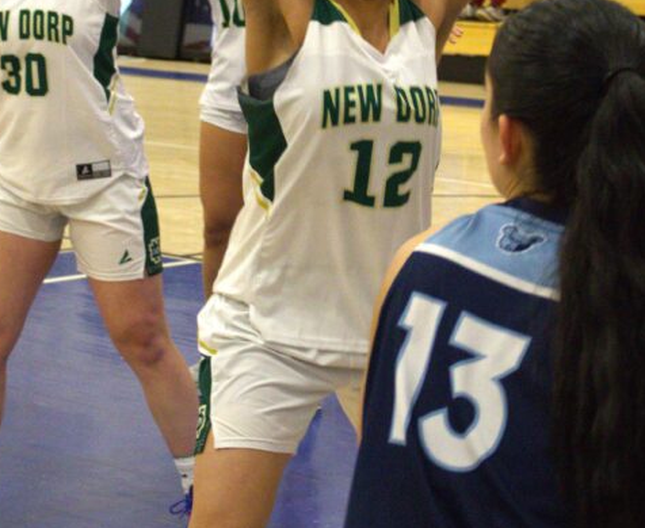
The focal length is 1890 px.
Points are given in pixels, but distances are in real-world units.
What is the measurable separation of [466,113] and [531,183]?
12.2 metres

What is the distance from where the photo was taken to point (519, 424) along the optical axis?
1.87m

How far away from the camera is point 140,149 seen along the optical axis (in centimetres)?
488

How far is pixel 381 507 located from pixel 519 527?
160 mm

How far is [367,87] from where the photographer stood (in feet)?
10.7

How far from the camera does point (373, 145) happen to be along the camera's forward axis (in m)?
3.31

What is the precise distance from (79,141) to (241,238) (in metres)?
1.41

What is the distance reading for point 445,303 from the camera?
1.92 meters

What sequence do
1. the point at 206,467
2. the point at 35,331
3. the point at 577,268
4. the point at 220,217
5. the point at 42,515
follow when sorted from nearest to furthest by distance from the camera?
the point at 577,268
the point at 206,467
the point at 42,515
the point at 220,217
the point at 35,331

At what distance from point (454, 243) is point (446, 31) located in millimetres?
1738

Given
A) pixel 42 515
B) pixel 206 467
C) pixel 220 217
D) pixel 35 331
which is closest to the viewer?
pixel 206 467

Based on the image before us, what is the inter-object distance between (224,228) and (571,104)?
4.10 m

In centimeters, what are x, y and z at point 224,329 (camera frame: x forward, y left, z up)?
(333, 17, -12)

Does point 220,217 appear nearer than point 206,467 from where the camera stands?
No

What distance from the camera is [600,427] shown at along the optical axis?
1800 mm

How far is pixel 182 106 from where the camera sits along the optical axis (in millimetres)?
13893

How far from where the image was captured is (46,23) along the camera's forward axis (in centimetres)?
463

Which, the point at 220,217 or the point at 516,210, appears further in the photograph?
the point at 220,217

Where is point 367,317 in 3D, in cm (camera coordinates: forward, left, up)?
(330, -8, -9)

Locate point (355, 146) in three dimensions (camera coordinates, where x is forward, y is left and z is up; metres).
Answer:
(3.29, -0.06, 0.20)

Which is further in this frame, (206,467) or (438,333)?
(206,467)

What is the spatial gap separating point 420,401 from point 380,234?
143 cm

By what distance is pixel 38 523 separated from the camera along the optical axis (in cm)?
491
